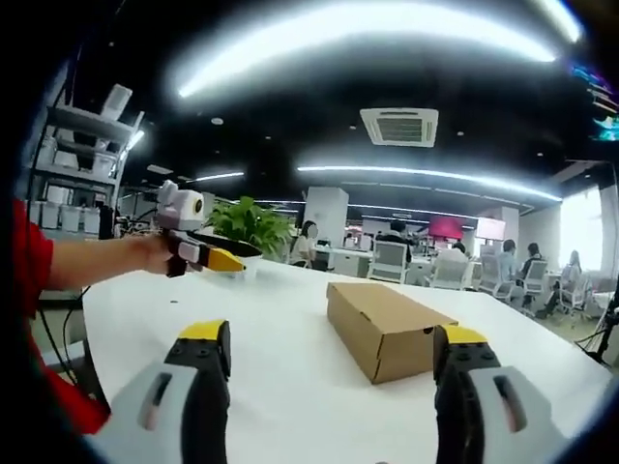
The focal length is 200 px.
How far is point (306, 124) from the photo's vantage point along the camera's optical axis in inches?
106.41

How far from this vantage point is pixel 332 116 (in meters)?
2.463

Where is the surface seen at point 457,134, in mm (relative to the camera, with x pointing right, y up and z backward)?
(1898, 1448, -2200)

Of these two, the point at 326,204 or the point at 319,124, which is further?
the point at 326,204

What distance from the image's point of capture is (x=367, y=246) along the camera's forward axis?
16.790ft

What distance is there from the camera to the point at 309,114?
245.7 cm

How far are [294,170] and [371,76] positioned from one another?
3193 millimetres

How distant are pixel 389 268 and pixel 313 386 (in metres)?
2.453

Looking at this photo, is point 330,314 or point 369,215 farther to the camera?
point 369,215

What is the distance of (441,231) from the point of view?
299.5 cm

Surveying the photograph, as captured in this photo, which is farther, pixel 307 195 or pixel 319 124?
pixel 307 195

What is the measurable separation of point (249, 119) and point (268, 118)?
32.1 centimetres

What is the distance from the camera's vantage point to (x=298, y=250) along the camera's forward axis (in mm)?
3184

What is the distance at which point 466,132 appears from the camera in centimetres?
208.0

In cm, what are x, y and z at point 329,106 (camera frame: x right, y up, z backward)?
(5.1, 166.6, -225.3)

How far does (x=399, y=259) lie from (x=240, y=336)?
94.41 inches

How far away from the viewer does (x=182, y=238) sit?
23.5 centimetres

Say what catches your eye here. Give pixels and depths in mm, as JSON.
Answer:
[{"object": "potted green plant", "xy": [250, 228], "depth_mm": 736}]
